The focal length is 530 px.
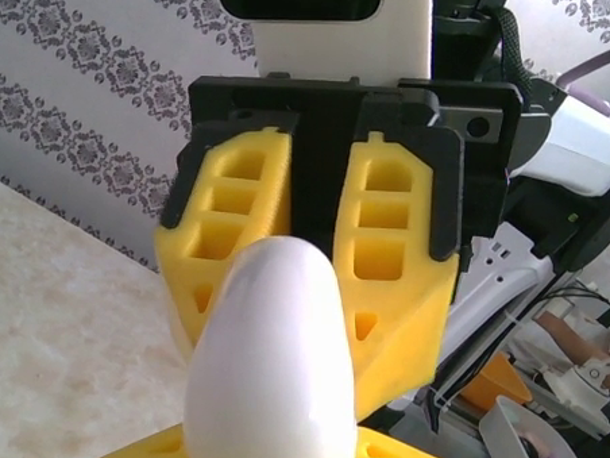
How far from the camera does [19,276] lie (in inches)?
22.17

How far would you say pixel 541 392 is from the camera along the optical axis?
130.1 centimetres

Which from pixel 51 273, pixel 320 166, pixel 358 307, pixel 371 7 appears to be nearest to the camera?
pixel 358 307

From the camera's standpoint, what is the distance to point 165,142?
0.748 metres

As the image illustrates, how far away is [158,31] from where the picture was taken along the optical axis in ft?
2.325

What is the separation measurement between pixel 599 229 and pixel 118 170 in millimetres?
613

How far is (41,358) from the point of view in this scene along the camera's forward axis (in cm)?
48.4

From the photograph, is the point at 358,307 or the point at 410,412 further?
the point at 410,412

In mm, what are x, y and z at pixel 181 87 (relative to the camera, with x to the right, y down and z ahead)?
(-170, -194, 731)

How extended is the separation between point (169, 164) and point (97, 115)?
4.71 inches

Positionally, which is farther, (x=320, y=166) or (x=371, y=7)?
(x=320, y=166)

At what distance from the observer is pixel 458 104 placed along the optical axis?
0.157 m

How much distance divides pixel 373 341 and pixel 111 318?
1.821ft

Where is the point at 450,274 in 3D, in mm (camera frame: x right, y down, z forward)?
(29, 9, 106)

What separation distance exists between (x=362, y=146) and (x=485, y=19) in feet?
0.459

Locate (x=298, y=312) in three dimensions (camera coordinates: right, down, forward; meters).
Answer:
(-0.001, 0.011, 0.067)

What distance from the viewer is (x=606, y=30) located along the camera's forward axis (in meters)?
0.717

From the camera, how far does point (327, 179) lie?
0.523 feet

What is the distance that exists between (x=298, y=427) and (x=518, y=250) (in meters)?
0.454

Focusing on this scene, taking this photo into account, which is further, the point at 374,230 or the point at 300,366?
the point at 374,230

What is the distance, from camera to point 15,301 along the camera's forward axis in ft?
1.721

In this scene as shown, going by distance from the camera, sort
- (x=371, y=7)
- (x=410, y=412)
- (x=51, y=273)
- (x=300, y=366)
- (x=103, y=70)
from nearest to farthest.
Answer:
1. (x=300, y=366)
2. (x=371, y=7)
3. (x=51, y=273)
4. (x=103, y=70)
5. (x=410, y=412)

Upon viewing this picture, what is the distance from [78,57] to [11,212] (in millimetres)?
232
